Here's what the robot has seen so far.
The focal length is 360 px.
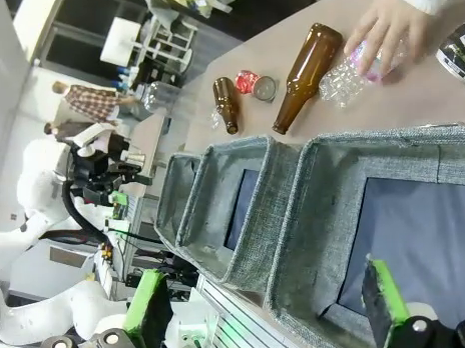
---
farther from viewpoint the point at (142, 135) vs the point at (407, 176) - The point at (142, 135)
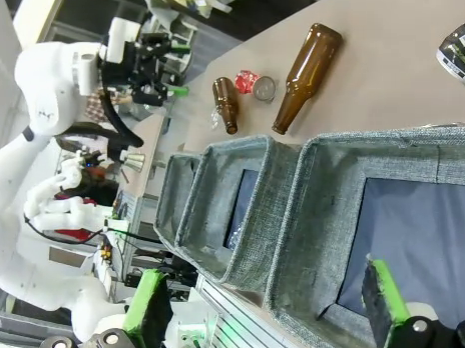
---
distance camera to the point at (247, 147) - 0.61 m
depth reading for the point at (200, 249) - 0.72 m
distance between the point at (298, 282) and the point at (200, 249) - 0.32 m
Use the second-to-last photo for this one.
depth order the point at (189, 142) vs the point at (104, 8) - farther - The point at (104, 8)
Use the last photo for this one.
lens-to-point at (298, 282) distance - 0.44 m
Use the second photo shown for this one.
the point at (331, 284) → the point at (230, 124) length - 0.48 m
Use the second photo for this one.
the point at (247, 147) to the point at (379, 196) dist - 0.26 m
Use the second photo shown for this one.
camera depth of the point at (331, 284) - 0.42 m
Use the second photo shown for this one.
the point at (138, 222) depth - 2.39 m
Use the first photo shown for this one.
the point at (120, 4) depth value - 5.13 m
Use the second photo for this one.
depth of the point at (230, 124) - 0.82 m
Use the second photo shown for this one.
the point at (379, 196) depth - 0.40 m
